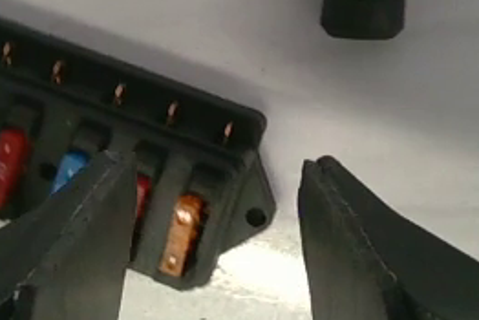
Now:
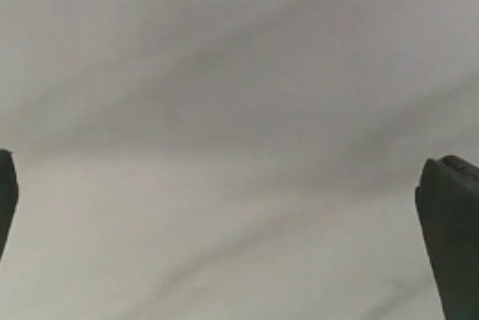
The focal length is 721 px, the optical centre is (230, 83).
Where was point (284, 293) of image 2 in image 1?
out of view
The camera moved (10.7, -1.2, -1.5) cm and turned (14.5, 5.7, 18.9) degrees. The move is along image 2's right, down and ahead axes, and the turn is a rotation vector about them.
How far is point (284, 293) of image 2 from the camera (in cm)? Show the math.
Match in image 1: out of view, so can't triangulate
Estimated depth ≈ 19.6 cm
